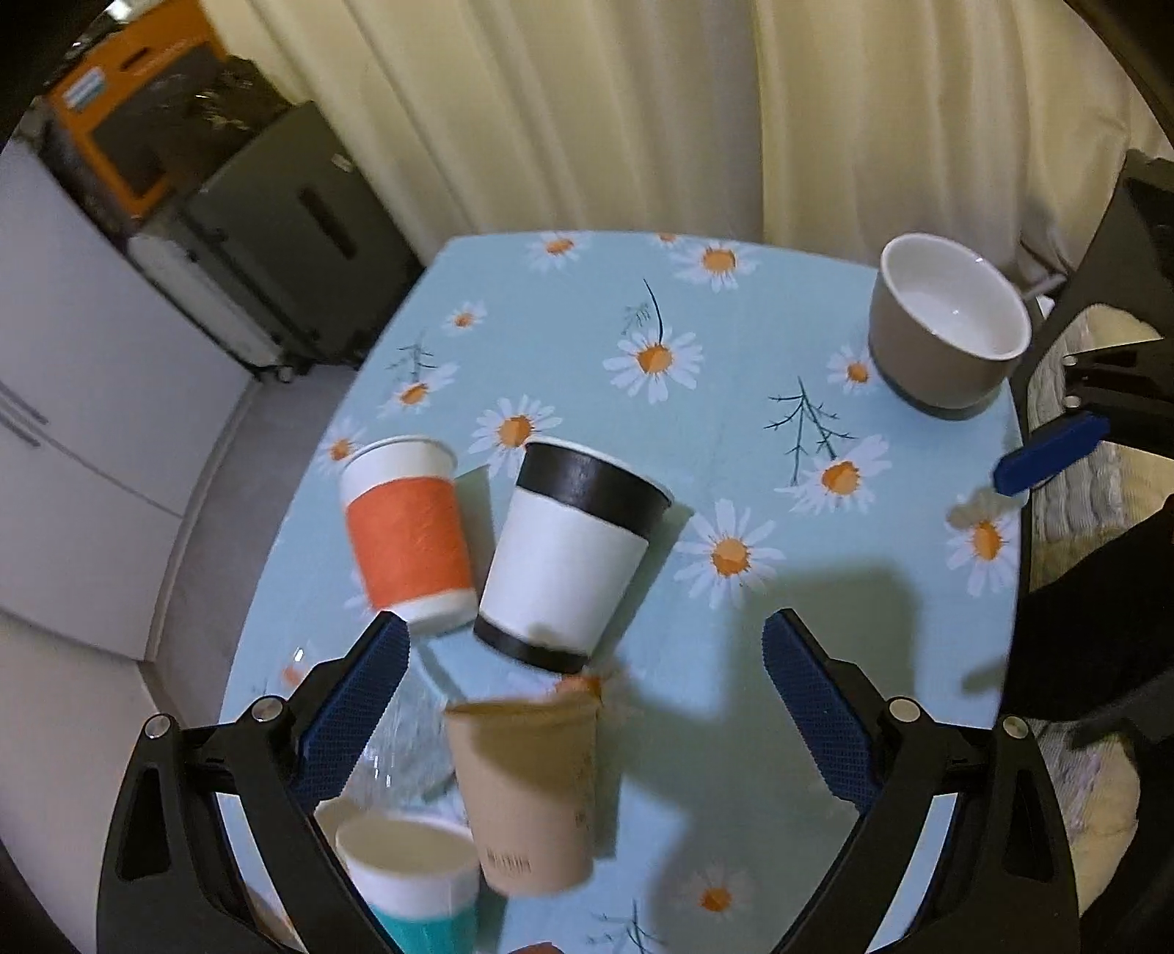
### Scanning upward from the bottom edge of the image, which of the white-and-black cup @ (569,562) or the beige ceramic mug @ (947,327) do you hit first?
the white-and-black cup

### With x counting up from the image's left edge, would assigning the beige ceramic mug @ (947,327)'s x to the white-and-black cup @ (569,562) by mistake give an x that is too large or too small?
too large

